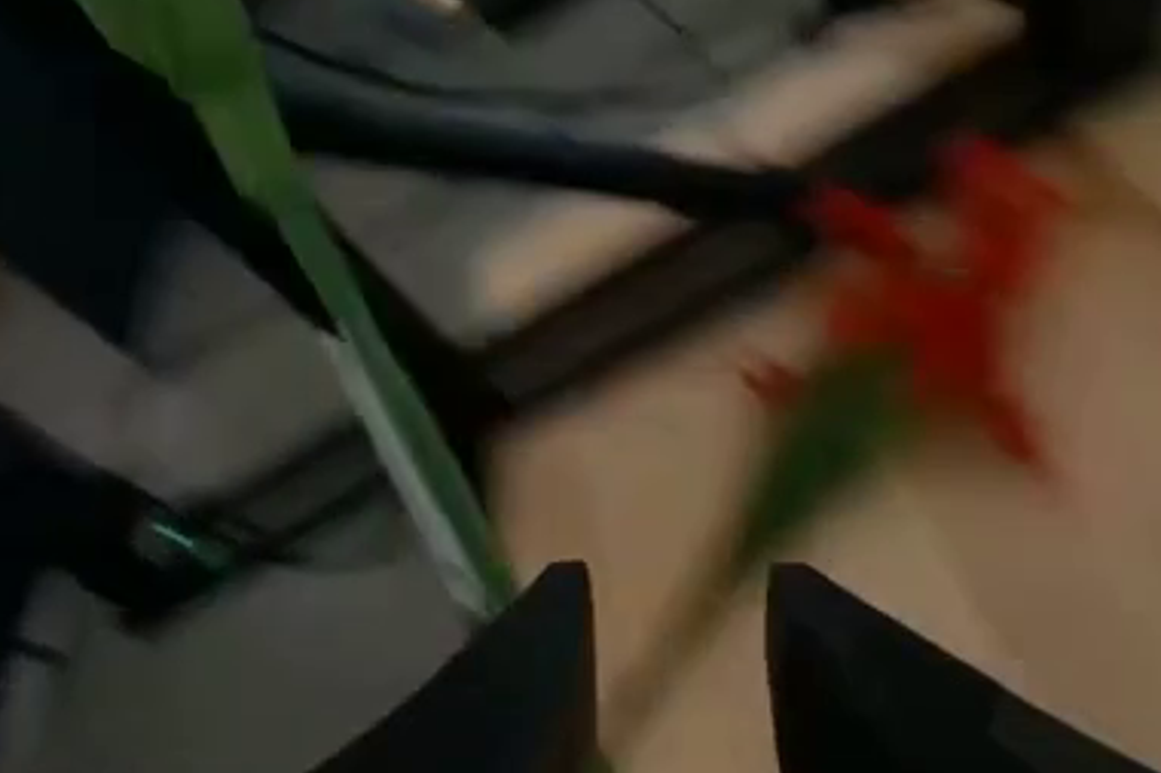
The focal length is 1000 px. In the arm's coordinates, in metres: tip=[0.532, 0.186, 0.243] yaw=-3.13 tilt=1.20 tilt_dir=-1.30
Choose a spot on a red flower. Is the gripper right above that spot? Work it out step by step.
Red flower: at (921, 337)
Spot straight below the gripper: below the picture
Error right in the picture ≈ 0.007 m
Error up in the picture ≈ 0.236 m
Picture right, in the arm's axes = (cos(yaw), sin(yaw)) = (cos(-3.13), sin(-3.13)) = (-1.000, -0.012)
Picture up, in the arm's axes = (-sin(yaw), cos(yaw)) = (0.012, -1.000)
Move = error right × picture right + error up × picture up = 0.007 × (-1.000, -0.012) + 0.236 × (0.012, -1.000) = (-0.004, -0.236) m
Target = tip + move = (0.532, 0.186) + (-0.004, -0.236) = (0.528, -0.050) m
Distance to move = √((-0.004)² + (-0.236)²) = 0.236 m
Lined up (within 0.02 m)? 0.236 ≥ 0.02, so no
